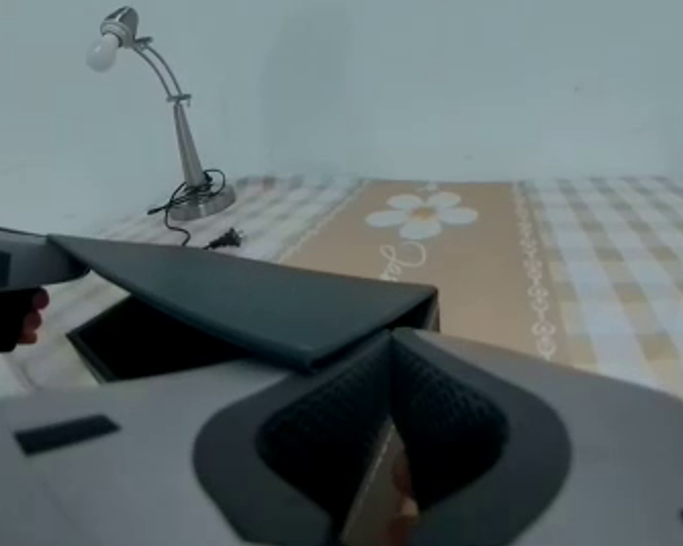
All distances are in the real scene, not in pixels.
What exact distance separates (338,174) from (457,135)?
0.29 meters

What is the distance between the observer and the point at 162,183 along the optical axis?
2.623ft

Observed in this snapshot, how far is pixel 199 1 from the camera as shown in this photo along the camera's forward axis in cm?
58.2

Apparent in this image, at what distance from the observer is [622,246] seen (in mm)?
287

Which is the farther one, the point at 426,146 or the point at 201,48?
the point at 201,48

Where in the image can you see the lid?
[258,293]

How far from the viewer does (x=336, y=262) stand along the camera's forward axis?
0.40 m

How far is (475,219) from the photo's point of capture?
16.69 inches

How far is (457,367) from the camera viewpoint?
83 millimetres

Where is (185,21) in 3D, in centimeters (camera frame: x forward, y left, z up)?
(63.1, 47.1, 65.2)

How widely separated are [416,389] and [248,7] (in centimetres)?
82.9

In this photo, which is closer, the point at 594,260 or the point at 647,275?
the point at 647,275

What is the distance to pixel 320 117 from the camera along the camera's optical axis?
63.1 centimetres

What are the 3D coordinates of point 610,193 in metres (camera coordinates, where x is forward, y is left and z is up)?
(0.400, -0.460, 0.108)

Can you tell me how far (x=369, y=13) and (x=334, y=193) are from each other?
38.2cm

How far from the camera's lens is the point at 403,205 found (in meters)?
0.52

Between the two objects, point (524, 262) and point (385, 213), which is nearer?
point (524, 262)

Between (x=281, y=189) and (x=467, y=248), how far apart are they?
0.48m
